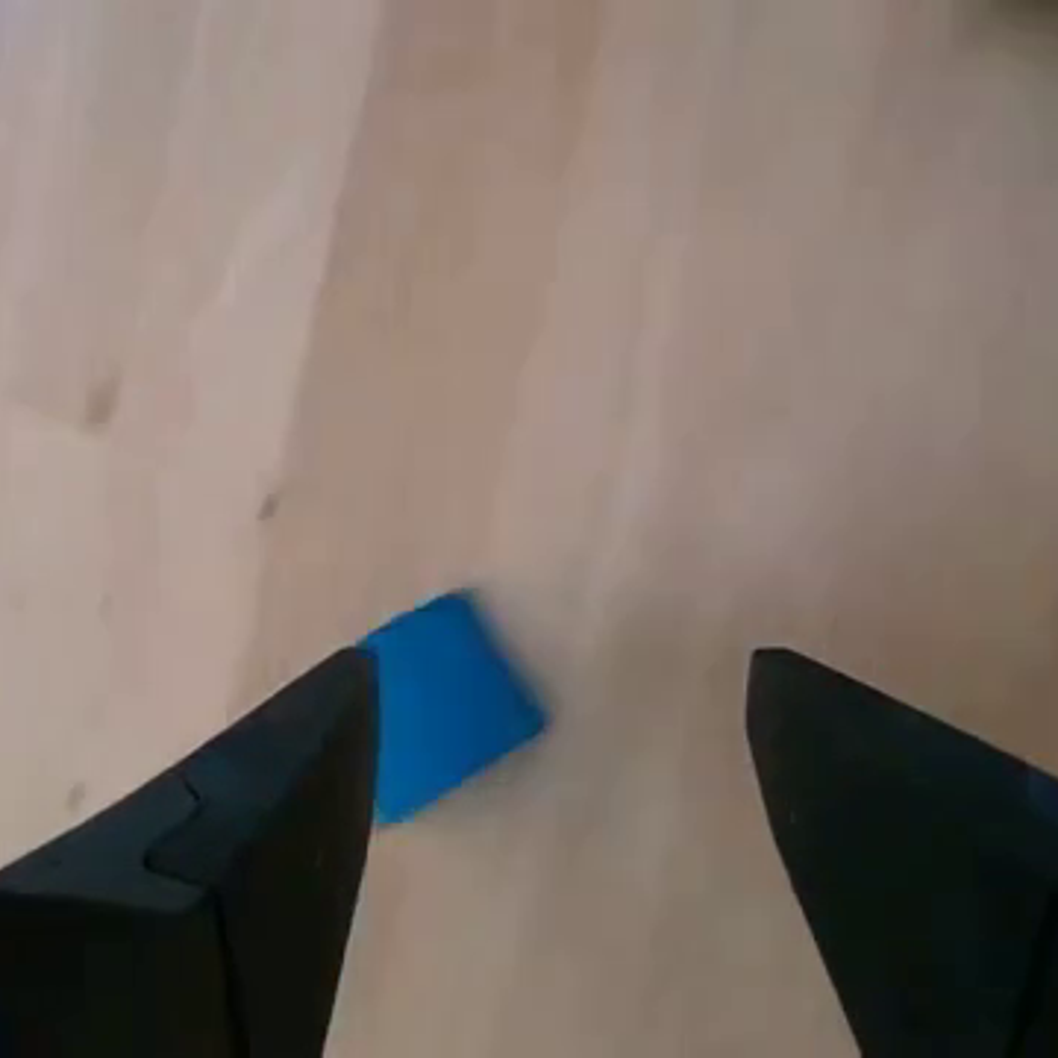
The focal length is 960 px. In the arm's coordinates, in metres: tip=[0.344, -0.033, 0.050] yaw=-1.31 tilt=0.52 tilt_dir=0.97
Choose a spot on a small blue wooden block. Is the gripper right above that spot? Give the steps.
Small blue wooden block: at (448, 700)
Where the gripper would land: (647, 660)
Error right in the image ≈ -0.032 m
Error up in the image ≈ -0.006 m
Image right, in the arm's axes = (cos(yaw), sin(yaw)) = (cos(-1.31), sin(-1.31)) = (0.258, -0.966)
Image up, in the arm's axes = (-sin(yaw), cos(yaw)) = (0.966, 0.258)
Move = error right * image right + error up * image up = -0.032 * (0.258, -0.966) + (-0.006) * (0.966, 0.258) = (-0.014, 0.029) m
New position = tip + move = (0.344, -0.033) + (-0.014, 0.029) = (0.330, -0.004) m
Length of the move = sqrt((-0.014)^2 + 0.029^2) = 0.032 m
Lined up (within 0.02 m)? 0.032 >= 0.02, so no
